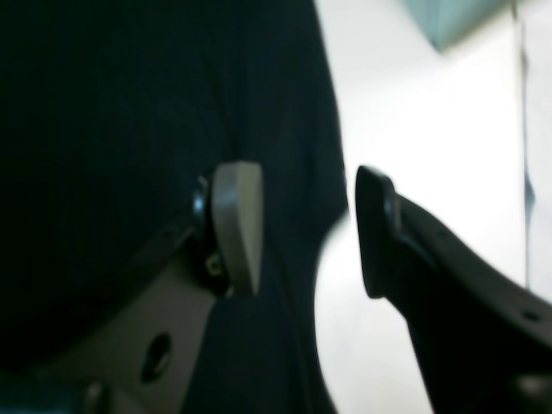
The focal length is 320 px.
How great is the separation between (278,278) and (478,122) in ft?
0.82

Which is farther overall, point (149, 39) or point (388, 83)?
point (388, 83)

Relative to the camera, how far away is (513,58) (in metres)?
0.31

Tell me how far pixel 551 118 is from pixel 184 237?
1.394ft

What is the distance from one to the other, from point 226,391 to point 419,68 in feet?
0.99

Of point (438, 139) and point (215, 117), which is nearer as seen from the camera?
point (215, 117)

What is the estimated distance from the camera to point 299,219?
233mm

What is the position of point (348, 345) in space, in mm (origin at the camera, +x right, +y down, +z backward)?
(57, 109, -242)

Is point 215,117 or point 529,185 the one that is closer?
point 215,117

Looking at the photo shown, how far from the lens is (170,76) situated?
7.82 inches

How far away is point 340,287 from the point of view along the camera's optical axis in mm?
243

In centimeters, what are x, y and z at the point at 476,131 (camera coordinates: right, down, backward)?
(19.9, -7.5, -29.2)

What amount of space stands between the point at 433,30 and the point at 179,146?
25.1 centimetres

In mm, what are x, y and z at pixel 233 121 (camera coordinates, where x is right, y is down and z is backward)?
(-26, -55, -204)

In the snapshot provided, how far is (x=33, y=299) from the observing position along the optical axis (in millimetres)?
172

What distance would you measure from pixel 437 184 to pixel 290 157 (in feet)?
0.50

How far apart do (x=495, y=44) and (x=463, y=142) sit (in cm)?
11.7

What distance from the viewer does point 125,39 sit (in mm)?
194

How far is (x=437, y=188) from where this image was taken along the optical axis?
276mm

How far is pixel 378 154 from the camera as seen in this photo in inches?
10.17

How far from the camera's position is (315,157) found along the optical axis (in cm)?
23.7
